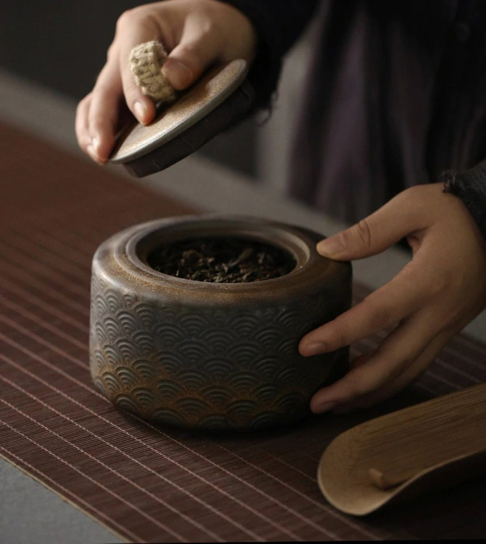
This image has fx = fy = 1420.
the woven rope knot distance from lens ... 75.3 centimeters
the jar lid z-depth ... 70.0 centimeters
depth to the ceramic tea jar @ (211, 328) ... 69.5 centimeters
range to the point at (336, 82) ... 109.6 centimeters
